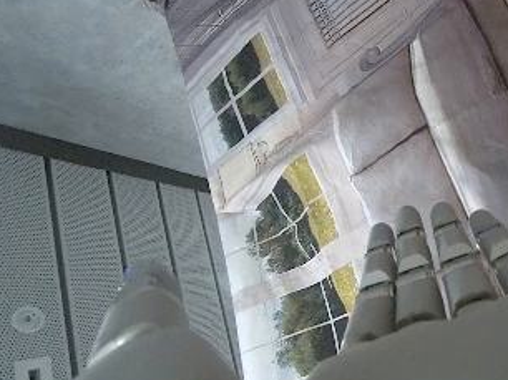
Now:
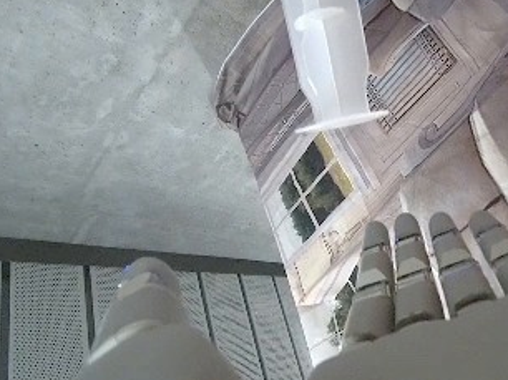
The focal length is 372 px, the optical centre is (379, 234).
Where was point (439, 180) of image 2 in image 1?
[372, 102]
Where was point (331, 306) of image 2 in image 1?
[252, 216]
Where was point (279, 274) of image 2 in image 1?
[203, 187]
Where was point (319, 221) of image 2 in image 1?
[248, 129]
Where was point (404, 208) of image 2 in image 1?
[335, 126]
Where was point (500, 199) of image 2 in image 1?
[424, 129]
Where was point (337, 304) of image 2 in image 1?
[259, 215]
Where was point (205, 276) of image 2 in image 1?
[116, 177]
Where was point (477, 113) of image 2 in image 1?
[417, 41]
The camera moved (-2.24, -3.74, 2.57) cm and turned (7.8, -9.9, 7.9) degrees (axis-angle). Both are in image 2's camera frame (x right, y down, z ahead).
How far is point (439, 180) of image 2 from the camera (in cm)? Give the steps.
Match in image 1: (372, 102)
Lens distortion: small, but non-square pixels can throw off triangulation
Depth ~ 58.0 cm
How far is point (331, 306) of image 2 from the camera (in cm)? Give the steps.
Match in image 1: (252, 216)
Lens distortion: small, but non-square pixels can throw off triangulation
Depth ~ 76.0 cm
